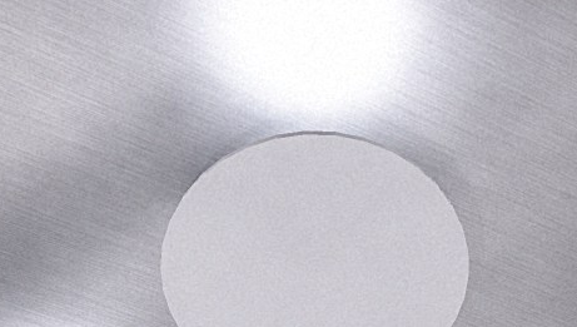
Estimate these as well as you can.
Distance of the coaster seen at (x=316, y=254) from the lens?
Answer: Depth: 16.4 cm.
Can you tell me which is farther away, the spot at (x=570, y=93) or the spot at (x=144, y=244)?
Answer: I'd go with the spot at (x=144, y=244).
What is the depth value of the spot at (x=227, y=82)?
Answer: It's roughly 15.0 cm from the lens.
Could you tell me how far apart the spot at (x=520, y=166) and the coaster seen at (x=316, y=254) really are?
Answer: About 7.0 cm.
